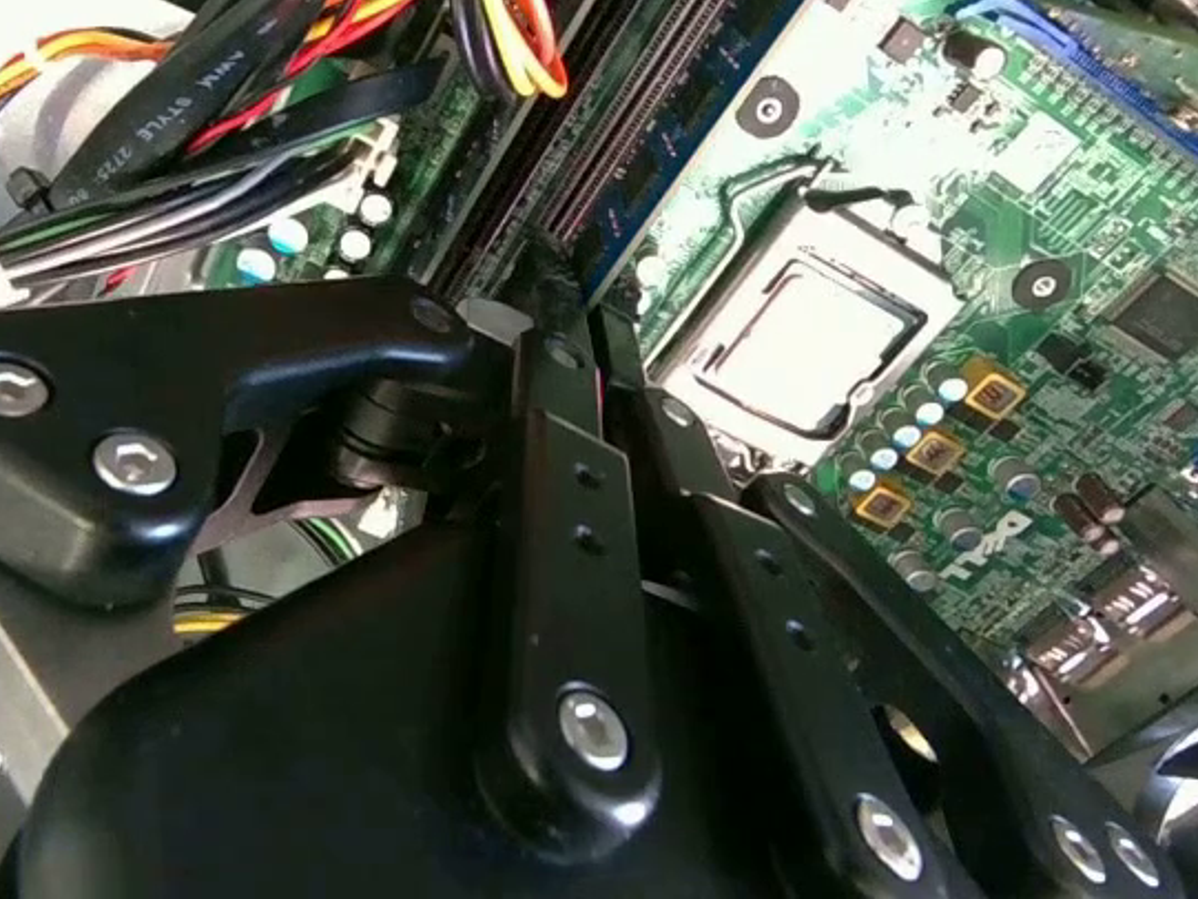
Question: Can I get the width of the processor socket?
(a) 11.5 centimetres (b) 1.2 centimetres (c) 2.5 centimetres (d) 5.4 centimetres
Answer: d

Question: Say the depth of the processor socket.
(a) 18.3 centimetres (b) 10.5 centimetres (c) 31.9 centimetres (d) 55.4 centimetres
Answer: a

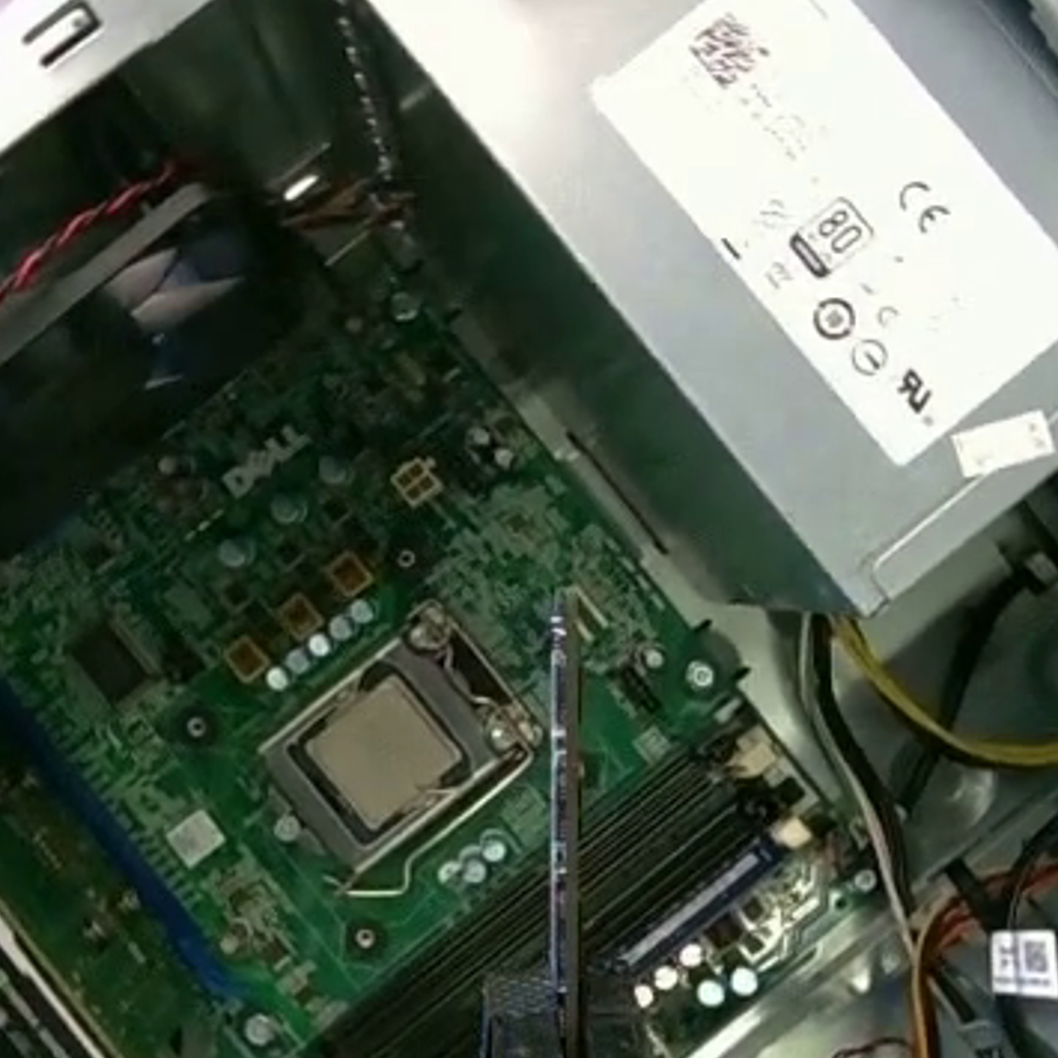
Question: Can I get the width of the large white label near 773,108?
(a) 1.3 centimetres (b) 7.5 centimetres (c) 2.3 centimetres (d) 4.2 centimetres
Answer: d

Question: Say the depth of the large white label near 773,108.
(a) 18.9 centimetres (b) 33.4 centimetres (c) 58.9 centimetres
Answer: a

